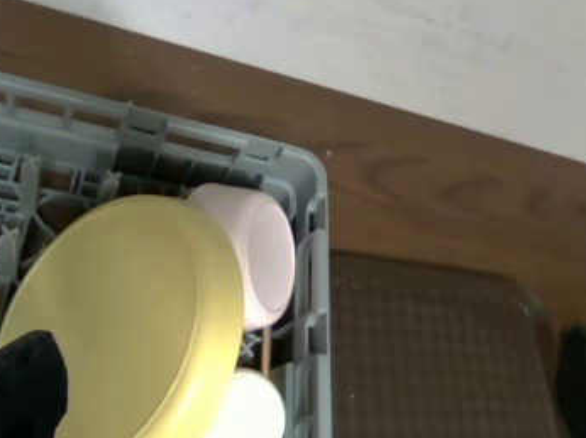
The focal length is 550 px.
9 centimetres forward along the gripper axis — would that still leave it short of the round yellow plate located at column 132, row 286? Reply YES or NO.
YES

Find the left/right offset of the round yellow plate relative to the tips of the gripper. Report lengths in centimetres. Number only. Count right as positive.
-9.9

